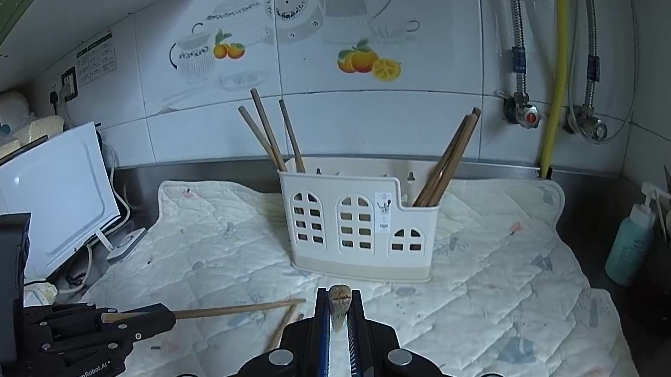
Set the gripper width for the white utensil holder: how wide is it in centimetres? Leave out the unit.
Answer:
18.8
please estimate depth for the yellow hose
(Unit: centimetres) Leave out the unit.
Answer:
41.1
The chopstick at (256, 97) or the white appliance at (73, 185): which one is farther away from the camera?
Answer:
white appliance
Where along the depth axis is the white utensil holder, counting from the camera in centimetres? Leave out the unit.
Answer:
36.7
